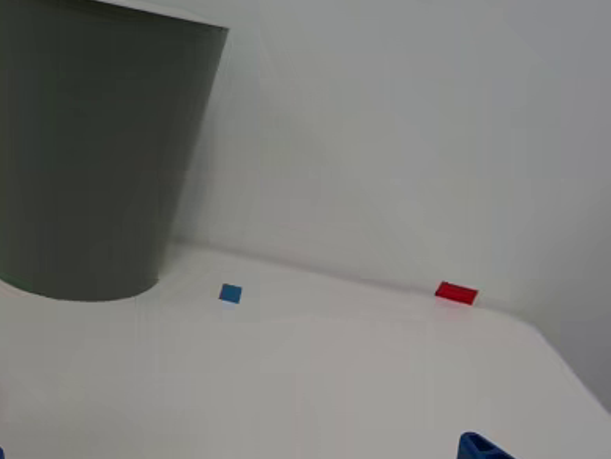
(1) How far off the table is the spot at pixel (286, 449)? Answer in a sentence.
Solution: Its height is 0.0 inches.
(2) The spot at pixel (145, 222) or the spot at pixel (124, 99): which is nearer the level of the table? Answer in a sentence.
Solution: It's the spot at pixel (145, 222).
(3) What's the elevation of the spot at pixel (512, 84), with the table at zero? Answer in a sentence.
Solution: Its height is 9.2 inches.
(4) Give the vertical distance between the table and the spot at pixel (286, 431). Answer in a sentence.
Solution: It's 0.0 inches up.
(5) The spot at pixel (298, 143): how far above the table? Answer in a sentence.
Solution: It's 5.2 inches up.
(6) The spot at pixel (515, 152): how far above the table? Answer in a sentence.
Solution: Its height is 6.8 inches.
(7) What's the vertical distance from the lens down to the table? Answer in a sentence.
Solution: It's 9.0 inches up.
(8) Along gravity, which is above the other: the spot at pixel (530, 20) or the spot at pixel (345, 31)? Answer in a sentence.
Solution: It's the spot at pixel (530, 20).
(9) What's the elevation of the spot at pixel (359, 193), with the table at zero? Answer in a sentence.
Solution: Its height is 3.8 inches.
